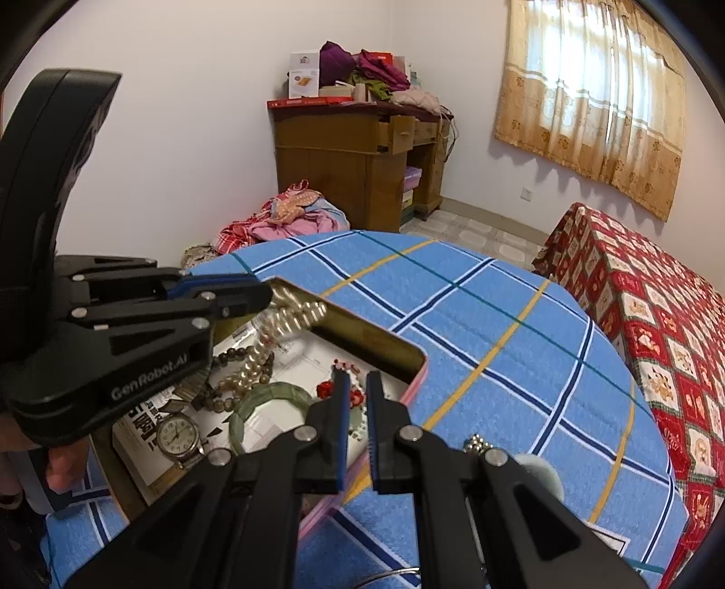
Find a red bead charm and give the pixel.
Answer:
(324, 390)

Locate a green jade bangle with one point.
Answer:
[268, 403]

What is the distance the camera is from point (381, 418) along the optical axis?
0.083 m

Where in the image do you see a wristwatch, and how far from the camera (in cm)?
(177, 435), 14.9 cm

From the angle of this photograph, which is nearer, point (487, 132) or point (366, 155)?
point (366, 155)

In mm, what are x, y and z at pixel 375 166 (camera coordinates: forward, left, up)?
(1025, -90, 581)

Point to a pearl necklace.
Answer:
(290, 317)

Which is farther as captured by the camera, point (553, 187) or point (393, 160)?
point (553, 187)

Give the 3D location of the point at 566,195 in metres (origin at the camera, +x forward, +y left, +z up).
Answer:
(1.430, -1.519, 0.810)

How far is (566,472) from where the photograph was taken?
0.423 feet

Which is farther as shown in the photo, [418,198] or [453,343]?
[418,198]

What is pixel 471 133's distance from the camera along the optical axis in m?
1.583

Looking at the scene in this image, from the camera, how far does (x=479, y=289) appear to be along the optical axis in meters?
0.278

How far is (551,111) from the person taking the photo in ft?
3.630

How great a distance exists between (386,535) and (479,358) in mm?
156

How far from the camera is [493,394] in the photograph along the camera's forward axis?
188mm

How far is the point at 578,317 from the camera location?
243mm

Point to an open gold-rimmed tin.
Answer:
(376, 335)

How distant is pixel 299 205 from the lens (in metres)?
1.105

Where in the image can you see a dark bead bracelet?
[227, 358]

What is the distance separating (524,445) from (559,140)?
200.6 centimetres

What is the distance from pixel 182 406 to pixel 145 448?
0.047 meters

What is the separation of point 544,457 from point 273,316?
221 millimetres
